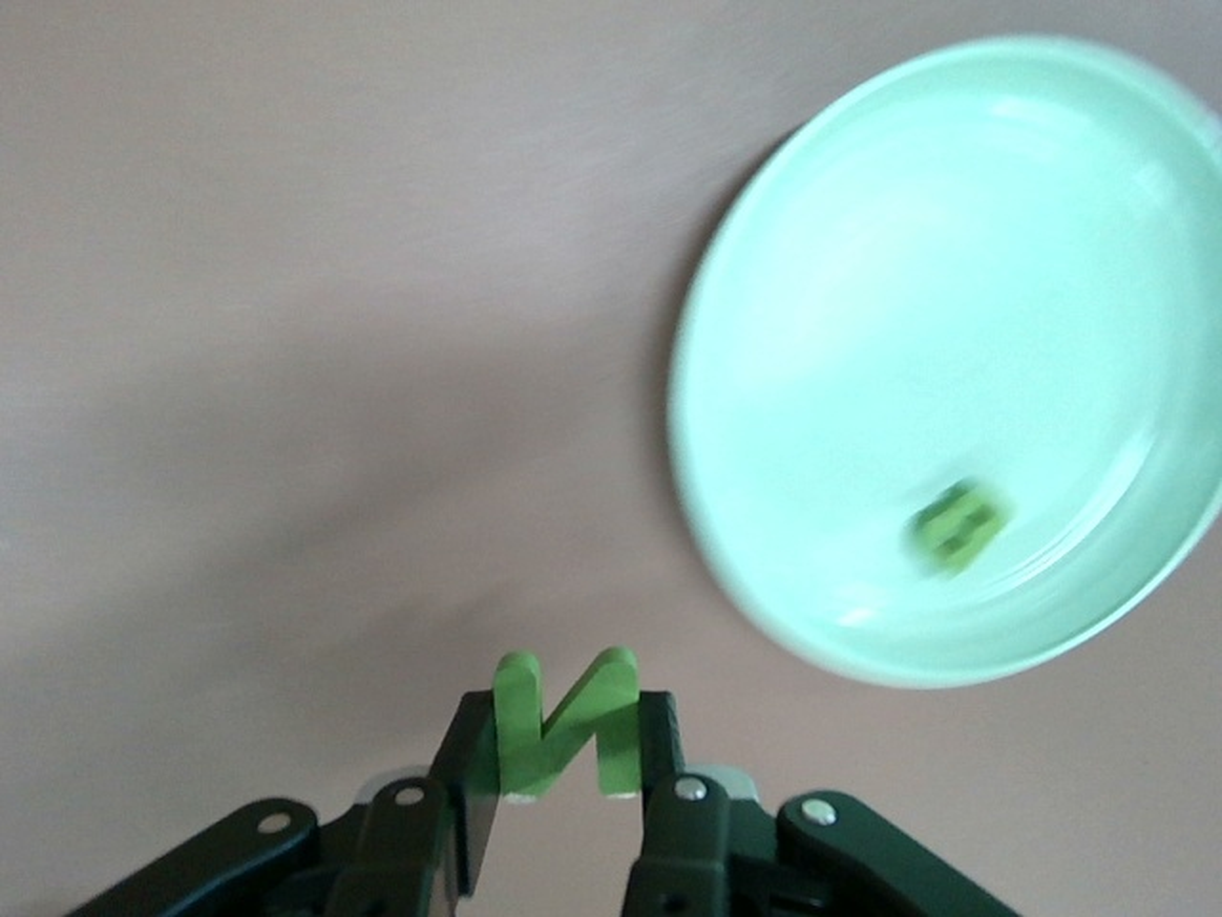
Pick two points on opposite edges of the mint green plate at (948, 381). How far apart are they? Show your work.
Actual size ≈ 19.6 cm
Edges: (946, 50), (946, 684)
Size in the image = 684 − 50 = 634 px
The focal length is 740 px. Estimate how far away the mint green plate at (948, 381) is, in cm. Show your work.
Depth = focal length × actual size / size in the image = 740 × 19.6 / 634 = 22.9 cm
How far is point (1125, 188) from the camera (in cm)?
23.6
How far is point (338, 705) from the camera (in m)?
0.246
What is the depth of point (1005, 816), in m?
0.299
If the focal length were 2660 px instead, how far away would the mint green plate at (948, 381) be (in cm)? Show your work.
Depth = focal length × actual size / size in the image = 2660 × 19.6 / 634 = 82.2 cm
